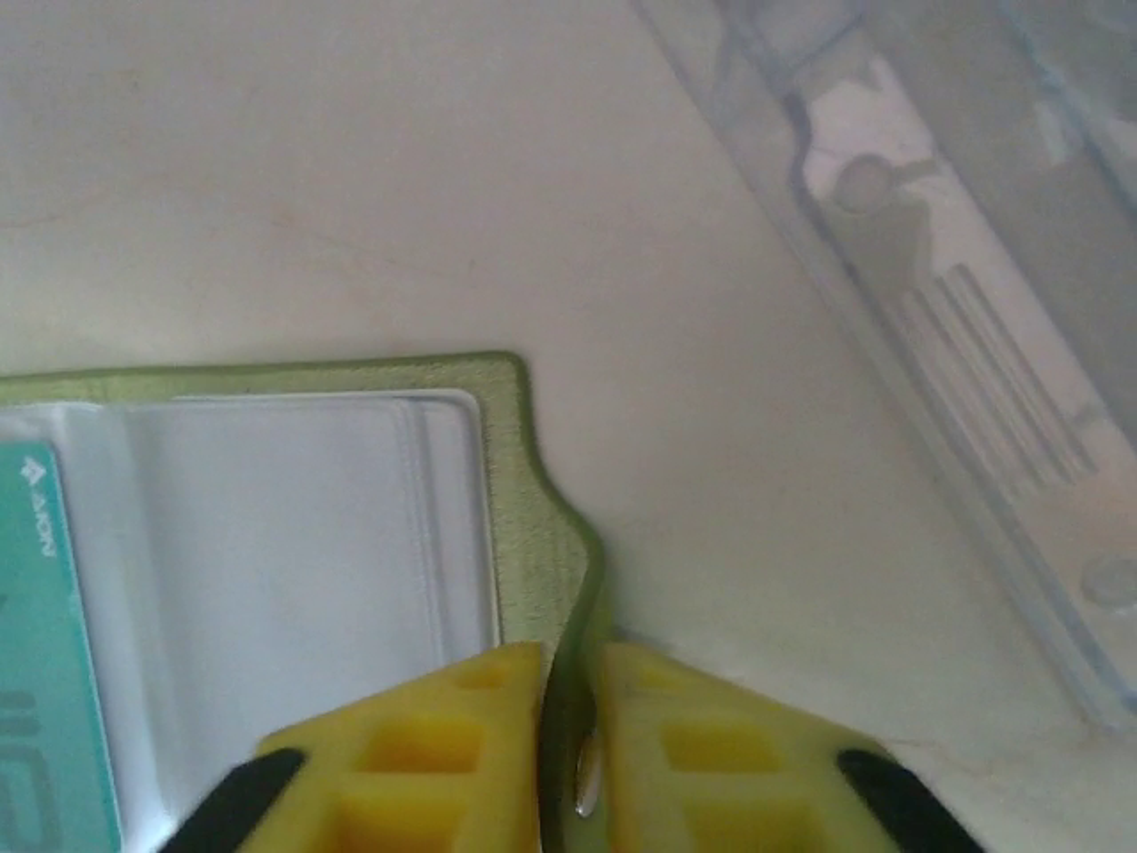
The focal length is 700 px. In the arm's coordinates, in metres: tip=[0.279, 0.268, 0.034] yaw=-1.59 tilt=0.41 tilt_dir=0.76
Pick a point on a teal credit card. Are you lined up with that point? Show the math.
Teal credit card: pixel (57, 789)
Where the gripper would land: (608, 617)
Error right in the picture: about -0.113 m
Error up in the picture: about -0.051 m
Picture right, in the arm's axes = (cos(yaw), sin(yaw)) = (cos(-1.59), sin(-1.59)) = (-0.019, -1.000)
Picture up, in the arm's axes = (-sin(yaw), cos(yaw)) = (1.000, -0.019)
Move = error right * picture right + error up * picture up = -0.113 * (-0.019, -1.000) + (-0.051) * (1.000, -0.019) = (-0.049, 0.114) m
Goal = tip + move = (0.279, 0.268) + (-0.049, 0.114) = (0.230, 0.382) m
Length of the move = sqrt((-0.049)^2 + 0.114^2) = 0.124 m
Lined up (within 0.02 m)? 0.124 >= 0.02, so no
